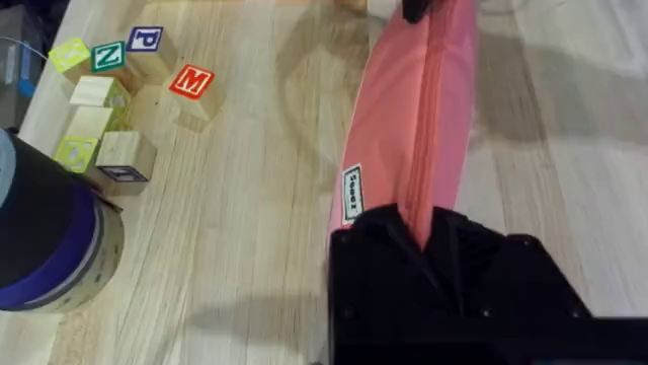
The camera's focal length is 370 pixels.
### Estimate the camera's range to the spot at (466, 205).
That's 27.5 cm.

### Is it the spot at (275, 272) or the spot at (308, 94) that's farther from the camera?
The farther one is the spot at (308, 94).

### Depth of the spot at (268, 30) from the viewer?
Looks like 35.8 cm.

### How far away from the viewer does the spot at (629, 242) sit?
25.7 cm from the camera.

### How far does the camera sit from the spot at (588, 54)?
Close to 32.2 cm.

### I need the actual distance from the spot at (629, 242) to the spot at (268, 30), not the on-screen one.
It comes to 34.2 cm.

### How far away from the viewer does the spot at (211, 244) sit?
The camera is 27.7 cm from the spot at (211, 244).

